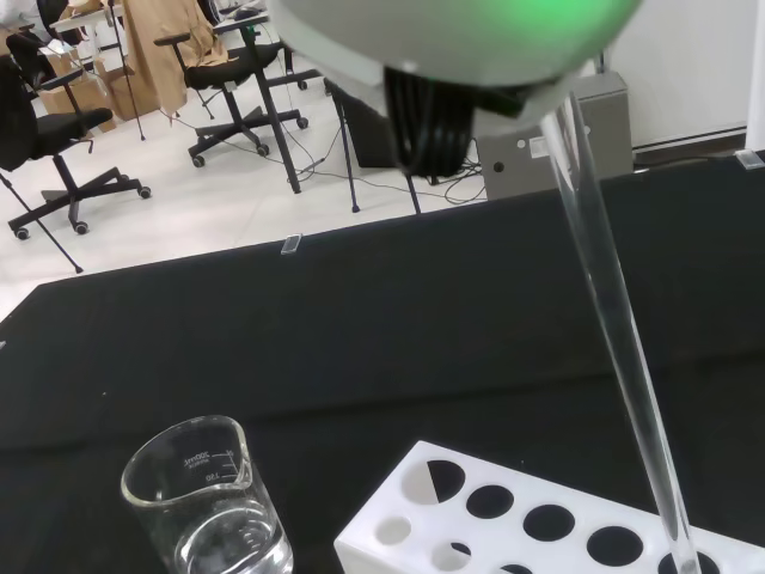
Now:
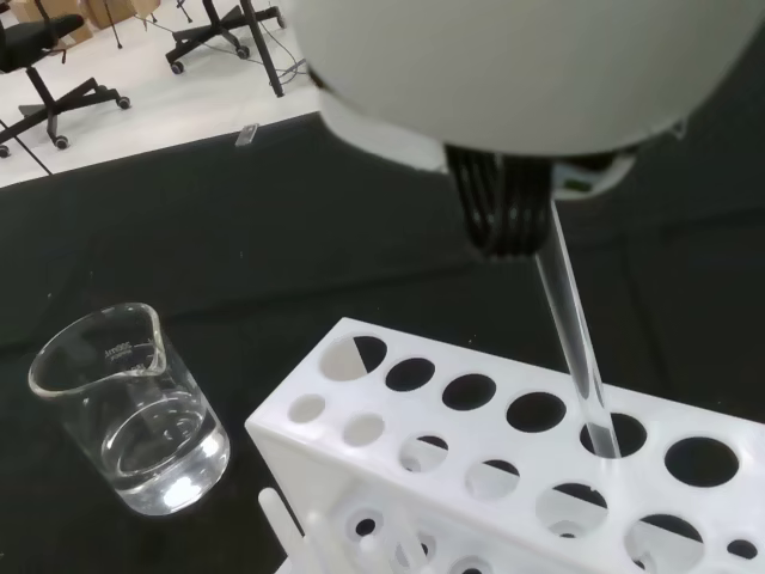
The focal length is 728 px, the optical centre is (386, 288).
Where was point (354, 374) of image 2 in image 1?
[431, 498]
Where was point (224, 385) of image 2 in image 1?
[282, 494]
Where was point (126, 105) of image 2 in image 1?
[146, 195]
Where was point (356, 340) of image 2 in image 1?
[430, 463]
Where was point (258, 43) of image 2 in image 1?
[280, 143]
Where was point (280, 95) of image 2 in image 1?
[297, 191]
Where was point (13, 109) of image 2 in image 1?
[36, 193]
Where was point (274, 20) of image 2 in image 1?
[294, 122]
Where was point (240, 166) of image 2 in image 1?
[287, 275]
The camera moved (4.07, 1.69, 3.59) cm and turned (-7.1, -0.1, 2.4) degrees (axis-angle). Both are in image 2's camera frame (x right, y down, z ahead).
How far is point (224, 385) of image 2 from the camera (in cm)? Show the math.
In image 1: (282, 494)
Lens distortion: small
Corrected for the turn = (282, 494) rotated by (7.1, 0.1, -2.4) degrees = (293, 403)
Parallax in x = 293 - 224 = 69 px
Pixels from centre = 293 - 386 = -93 px
Depth = (focal length × move right - pixels from centre × move ahead) / parallax = (728 × 4.07 - (-93) × 3.59) / 69 = (2962.96 - (-333.87)) / 69 = 3296.83 / 69 = 47.8 cm
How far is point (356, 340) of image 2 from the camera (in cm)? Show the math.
In image 1: (430, 463)
Lens distortion: small
Corrected for the turn = (430, 463) rotated by (7.1, 0.1, -2.4) degrees = (436, 368)
Parallax in x = 436 - 356 = 80 px
Pixels from centre = 436 - 386 = 50 px
Depth = (focal length × move right - pixels from centre × move ahead) / parallax = (728 × 4.07 - 50 × 3.59) / 80 = (2962.96 - 179.5) / 80 = 2783.46 / 80 = 34.8 cm
